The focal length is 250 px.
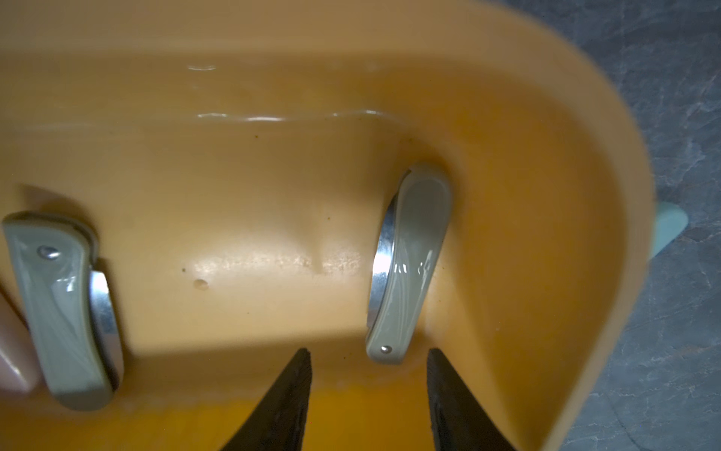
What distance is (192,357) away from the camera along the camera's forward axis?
0.131 m

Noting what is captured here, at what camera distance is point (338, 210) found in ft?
0.346

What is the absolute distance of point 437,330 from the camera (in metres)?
0.130

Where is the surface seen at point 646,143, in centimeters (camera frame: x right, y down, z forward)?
(12.3, -3.1, 11.1)

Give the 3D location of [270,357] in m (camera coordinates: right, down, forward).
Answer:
(-0.051, 0.070, 0.136)

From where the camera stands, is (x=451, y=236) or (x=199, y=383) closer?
(x=451, y=236)

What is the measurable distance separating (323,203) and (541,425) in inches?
3.74

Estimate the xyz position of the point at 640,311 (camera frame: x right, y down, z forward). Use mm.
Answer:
(171, 54, 157)

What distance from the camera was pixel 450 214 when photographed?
0.102m

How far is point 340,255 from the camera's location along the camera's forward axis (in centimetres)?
11.5

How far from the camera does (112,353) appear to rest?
11.7cm

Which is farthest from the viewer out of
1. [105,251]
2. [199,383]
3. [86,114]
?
[199,383]

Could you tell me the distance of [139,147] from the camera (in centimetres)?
8.8

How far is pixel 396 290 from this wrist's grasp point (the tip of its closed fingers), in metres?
0.032

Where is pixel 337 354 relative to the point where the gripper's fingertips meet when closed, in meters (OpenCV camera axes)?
(-0.016, 0.020, 0.046)

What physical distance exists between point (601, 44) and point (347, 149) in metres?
0.100

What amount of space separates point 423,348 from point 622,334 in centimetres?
13.8

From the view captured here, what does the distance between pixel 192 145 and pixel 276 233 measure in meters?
0.042

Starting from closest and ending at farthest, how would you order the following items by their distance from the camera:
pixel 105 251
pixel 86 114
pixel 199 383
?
1. pixel 86 114
2. pixel 105 251
3. pixel 199 383

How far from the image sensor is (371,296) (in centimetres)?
11.9

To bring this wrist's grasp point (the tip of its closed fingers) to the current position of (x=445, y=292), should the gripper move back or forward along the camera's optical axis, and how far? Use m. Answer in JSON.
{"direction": "forward", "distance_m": 0.023}

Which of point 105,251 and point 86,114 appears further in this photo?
point 105,251

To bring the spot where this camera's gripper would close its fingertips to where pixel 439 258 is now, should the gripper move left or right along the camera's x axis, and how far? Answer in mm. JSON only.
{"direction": "right", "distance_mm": 33}

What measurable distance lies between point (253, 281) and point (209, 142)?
2.29 inches

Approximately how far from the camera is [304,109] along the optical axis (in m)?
0.086
